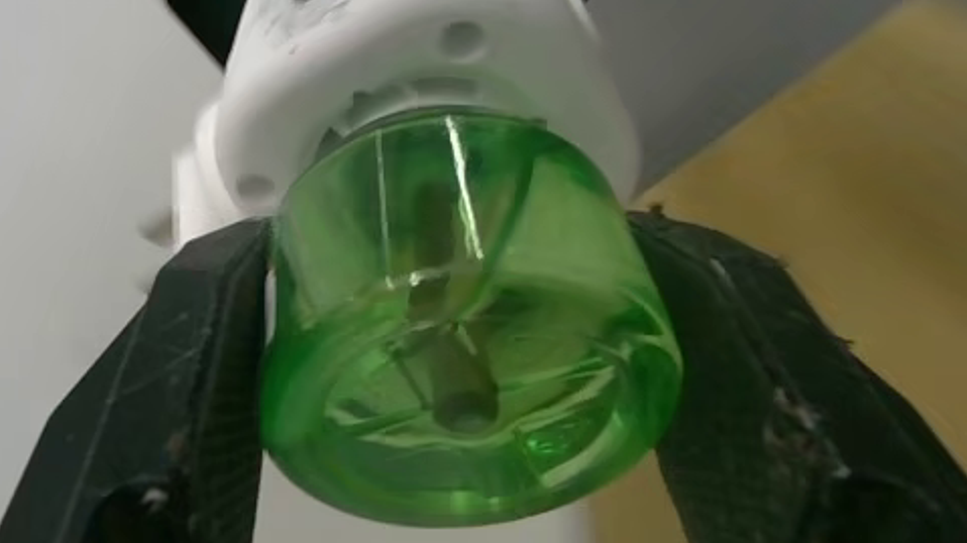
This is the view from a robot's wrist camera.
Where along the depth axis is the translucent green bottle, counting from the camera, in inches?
Roughly 3.1 inches.

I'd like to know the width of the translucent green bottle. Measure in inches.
Roughly 1.5 inches.

